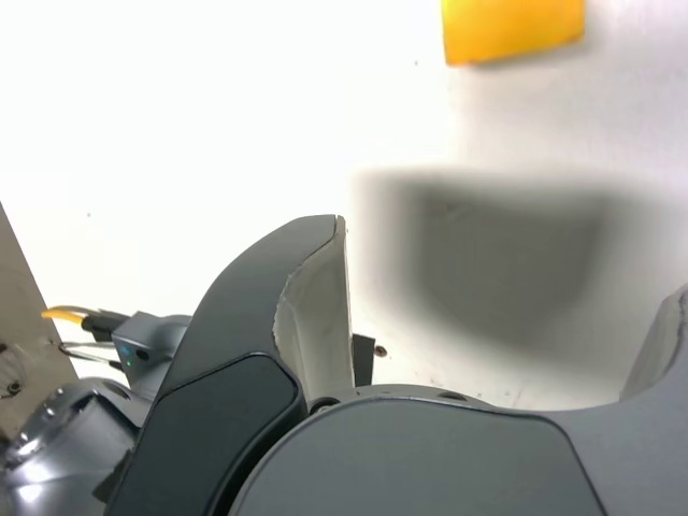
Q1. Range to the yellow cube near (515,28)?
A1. I'd say 0.126m.

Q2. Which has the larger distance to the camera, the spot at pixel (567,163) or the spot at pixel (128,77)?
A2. The spot at pixel (128,77).

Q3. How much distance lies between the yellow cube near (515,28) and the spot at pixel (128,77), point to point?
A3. Estimated: 0.197m.

